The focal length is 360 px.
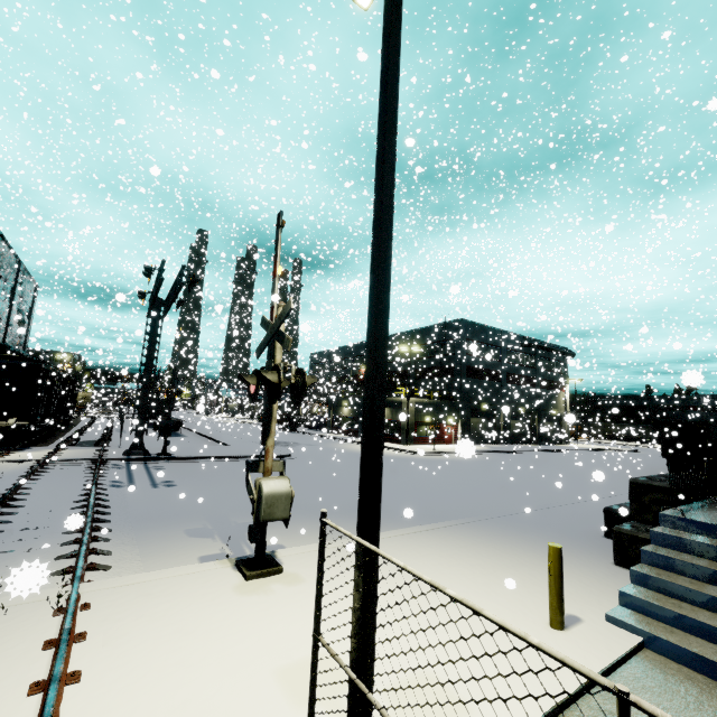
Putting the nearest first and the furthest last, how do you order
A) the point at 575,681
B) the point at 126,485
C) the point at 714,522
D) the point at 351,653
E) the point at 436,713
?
the point at 351,653 → the point at 436,713 → the point at 575,681 → the point at 714,522 → the point at 126,485

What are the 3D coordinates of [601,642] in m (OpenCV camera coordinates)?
(3.45, 4.04, 5.09)

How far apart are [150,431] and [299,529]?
38332 mm

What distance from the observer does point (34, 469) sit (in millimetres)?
14383

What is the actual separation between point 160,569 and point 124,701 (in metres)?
3.89

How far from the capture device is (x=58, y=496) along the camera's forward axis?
11.4 meters

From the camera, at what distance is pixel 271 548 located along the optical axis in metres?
8.53

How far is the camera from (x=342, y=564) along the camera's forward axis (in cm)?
723

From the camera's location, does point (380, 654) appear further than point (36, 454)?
No

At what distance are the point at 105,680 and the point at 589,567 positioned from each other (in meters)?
8.73

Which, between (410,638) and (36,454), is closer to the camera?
(410,638)

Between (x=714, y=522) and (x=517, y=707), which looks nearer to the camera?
(x=517, y=707)

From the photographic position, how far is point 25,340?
1510 inches

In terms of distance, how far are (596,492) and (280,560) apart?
17505mm

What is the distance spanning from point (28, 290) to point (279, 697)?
158 ft

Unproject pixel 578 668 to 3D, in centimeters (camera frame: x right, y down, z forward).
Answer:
(98, 138, 159)

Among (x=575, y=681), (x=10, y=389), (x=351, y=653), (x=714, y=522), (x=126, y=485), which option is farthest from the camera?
(x=10, y=389)

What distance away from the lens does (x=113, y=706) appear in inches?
141

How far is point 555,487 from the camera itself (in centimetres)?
1862

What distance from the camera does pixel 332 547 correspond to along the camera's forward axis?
8070 mm

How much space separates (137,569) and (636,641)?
8.43 meters

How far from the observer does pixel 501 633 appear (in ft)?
17.0

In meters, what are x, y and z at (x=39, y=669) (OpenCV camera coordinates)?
(-3.56, 3.47, 4.00)
